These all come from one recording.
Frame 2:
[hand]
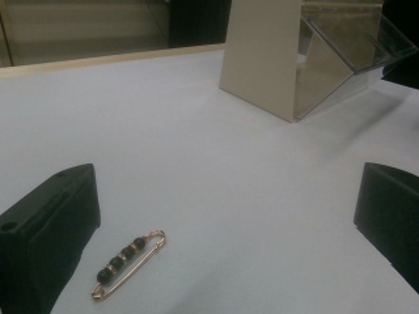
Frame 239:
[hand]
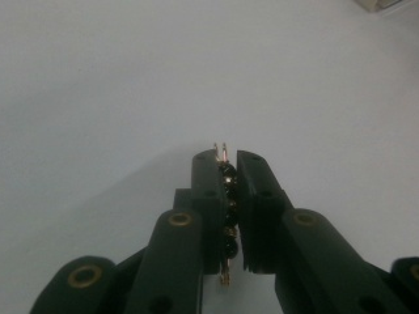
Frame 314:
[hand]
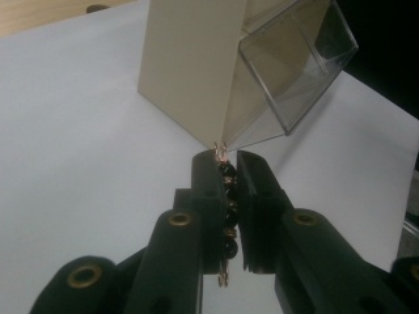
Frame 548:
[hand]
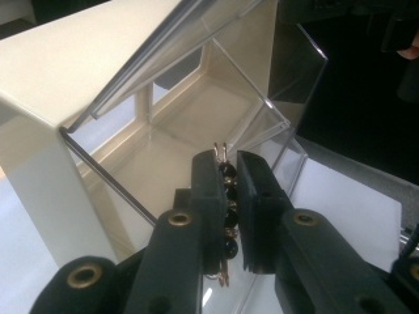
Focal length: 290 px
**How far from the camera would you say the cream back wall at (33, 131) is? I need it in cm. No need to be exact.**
11 cm

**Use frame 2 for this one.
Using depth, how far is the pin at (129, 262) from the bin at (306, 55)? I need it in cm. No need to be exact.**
28 cm

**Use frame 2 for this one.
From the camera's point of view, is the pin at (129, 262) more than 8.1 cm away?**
yes

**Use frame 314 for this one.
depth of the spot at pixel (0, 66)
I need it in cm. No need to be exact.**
30 cm

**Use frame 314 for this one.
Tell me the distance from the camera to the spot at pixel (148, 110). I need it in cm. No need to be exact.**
33 cm

